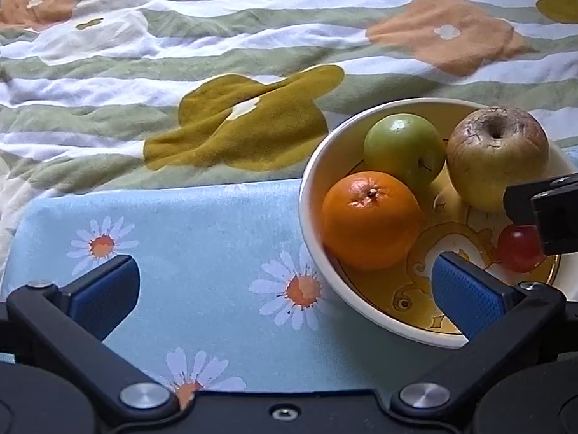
the large orange at pixel (372, 217) real width ... 59 mm
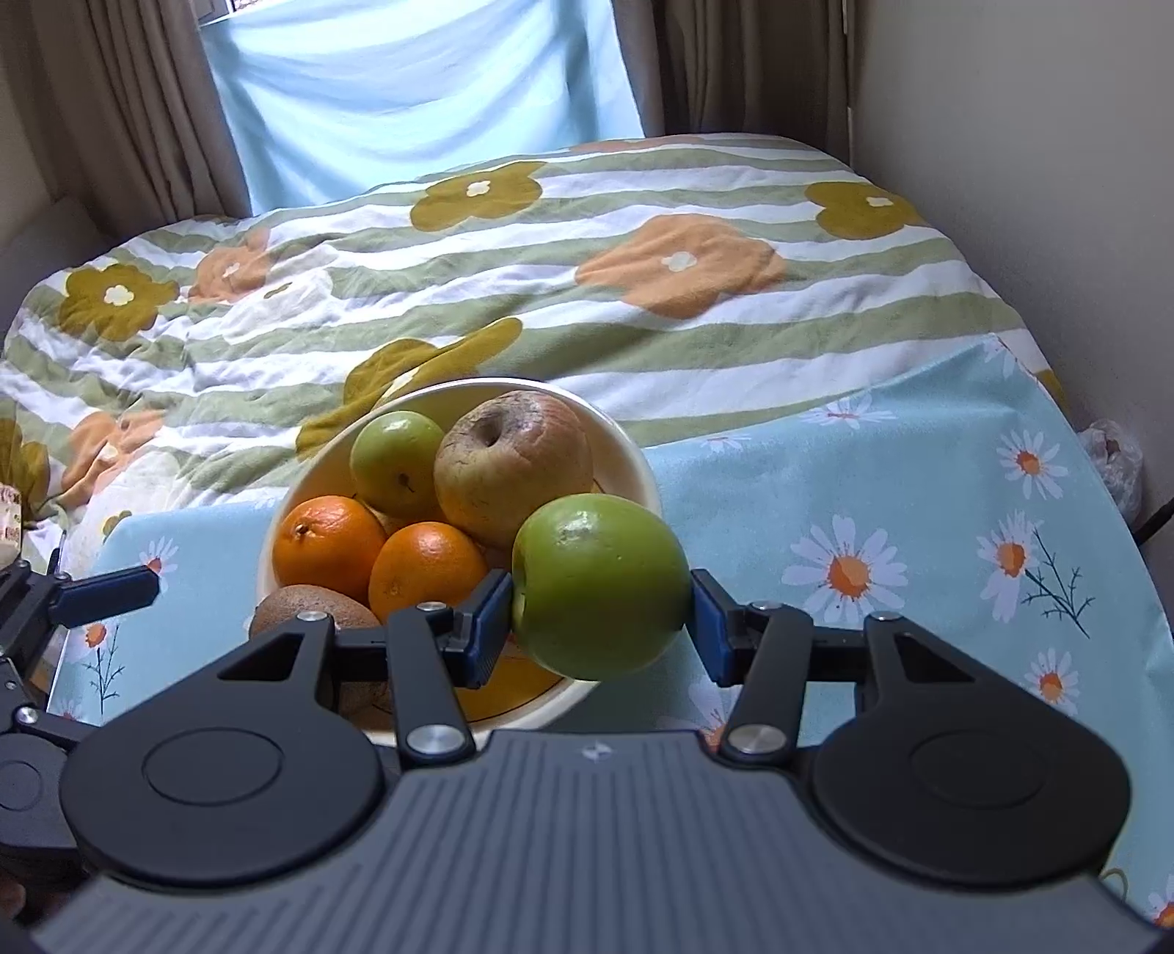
the green apple at pixel (601, 571) real width ... 42 mm
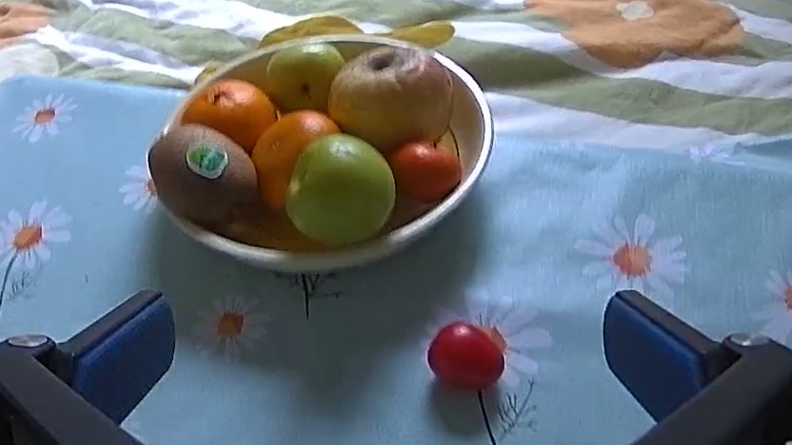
the russet apple at pixel (392, 98) real width ... 72 mm
